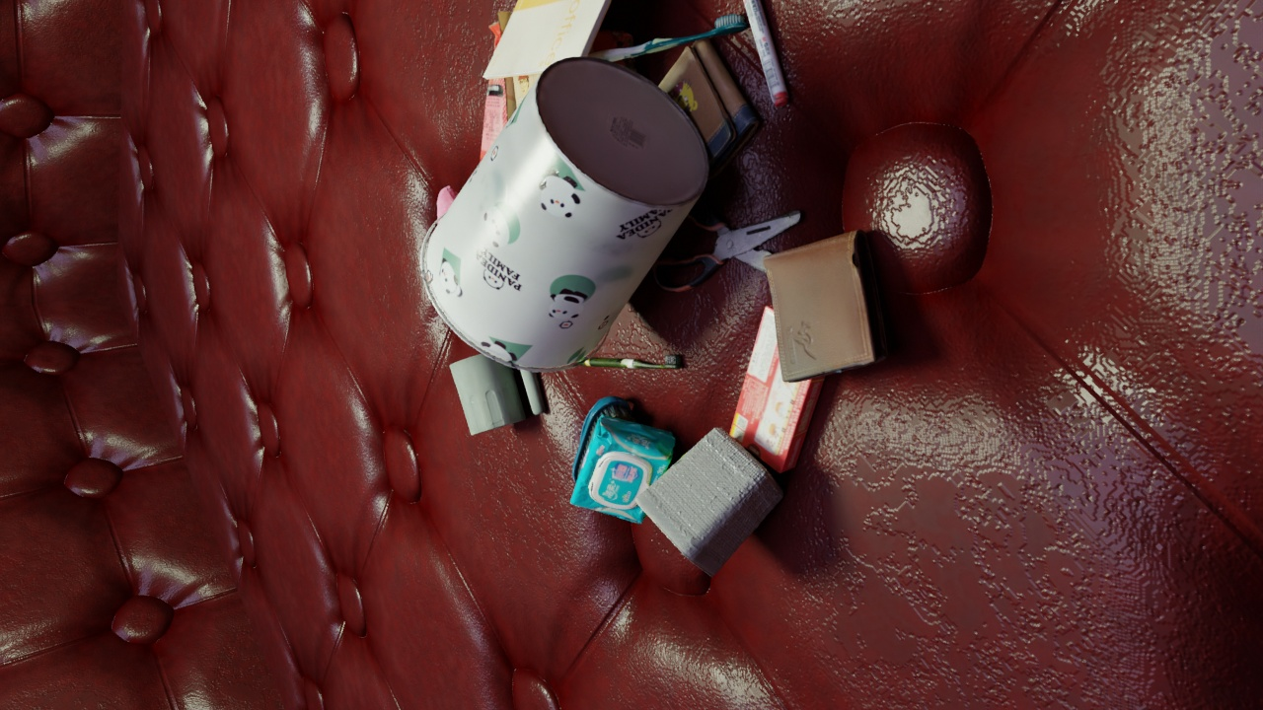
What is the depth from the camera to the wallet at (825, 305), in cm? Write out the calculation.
Edges: (814, 242), (836, 372)
Real size across the line of sight: about 11.8 cm
Apparent size = sqrt((836 - 814)^2 + (372 - 242)^2) = 132 px
Focal length: about 910 px
Depth = focal length * real size / apparent size = 910 * 11.8 / 132 = 81.3 cm
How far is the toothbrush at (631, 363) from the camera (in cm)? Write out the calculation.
Edges: (579, 362), (683, 361)
Real size across the line of sight: about 12.3 cm
Apparent size = sqrt((683 - 579)^2 + (362 - 361)^2) = 104 px
Depth = focal length * real size / apparent size = 910 * 12.3 / 104 = 107.6 cm
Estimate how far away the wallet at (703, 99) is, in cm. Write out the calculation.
Edges: (680, 54), (739, 150)
Real size across the line of sight: about 11.2 cm
Apparent size = sqrt((739 - 680)^2 + (150 - 54)^2) = 113 px
Depth = focal length * real size / apparent size = 910 * 11.2 / 113 = 90.2 cm
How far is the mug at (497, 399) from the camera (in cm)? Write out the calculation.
Edges: (460, 402), (538, 378)
Real size across the line of sight: about 11.3 cm
Apparent size = sqrt((538 - 460)^2 + (402 - 378)^2) = 82 px
Depth = focal length * real size / apparent size = 910 * 11.3 / 82 = 125.4 cm
